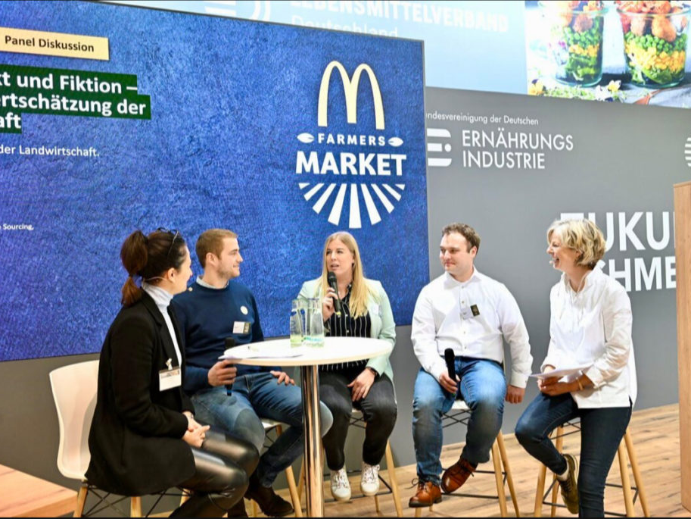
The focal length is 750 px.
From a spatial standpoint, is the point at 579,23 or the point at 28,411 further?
the point at 579,23

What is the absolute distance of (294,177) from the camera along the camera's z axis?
404 cm

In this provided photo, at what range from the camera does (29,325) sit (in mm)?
3378

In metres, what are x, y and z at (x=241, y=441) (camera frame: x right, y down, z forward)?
(-0.40, 0.70, 2.91)

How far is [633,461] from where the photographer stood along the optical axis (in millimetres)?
3303

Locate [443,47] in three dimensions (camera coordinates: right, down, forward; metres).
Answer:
(0.89, -1.94, 6.88)

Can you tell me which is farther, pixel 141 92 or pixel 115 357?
pixel 141 92

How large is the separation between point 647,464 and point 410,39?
2809 millimetres

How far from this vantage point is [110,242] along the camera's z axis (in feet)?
11.7

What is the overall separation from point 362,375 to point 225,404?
0.71m

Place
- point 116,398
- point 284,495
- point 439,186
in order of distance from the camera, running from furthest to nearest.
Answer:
point 439,186 > point 284,495 > point 116,398

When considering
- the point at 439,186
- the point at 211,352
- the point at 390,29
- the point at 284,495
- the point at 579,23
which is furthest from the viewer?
the point at 579,23

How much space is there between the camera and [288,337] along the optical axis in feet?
13.2

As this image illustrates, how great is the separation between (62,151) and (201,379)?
124 centimetres

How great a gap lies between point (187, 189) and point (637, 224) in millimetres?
3583

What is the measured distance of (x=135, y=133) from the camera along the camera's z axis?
363 centimetres

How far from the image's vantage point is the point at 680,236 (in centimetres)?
357

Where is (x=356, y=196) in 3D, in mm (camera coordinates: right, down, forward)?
(64, -353, 4222)

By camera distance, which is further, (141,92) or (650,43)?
(650,43)

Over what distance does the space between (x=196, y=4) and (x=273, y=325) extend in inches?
124

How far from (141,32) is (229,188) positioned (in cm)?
86

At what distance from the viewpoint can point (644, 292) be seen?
570cm

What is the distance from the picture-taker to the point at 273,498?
11.0ft
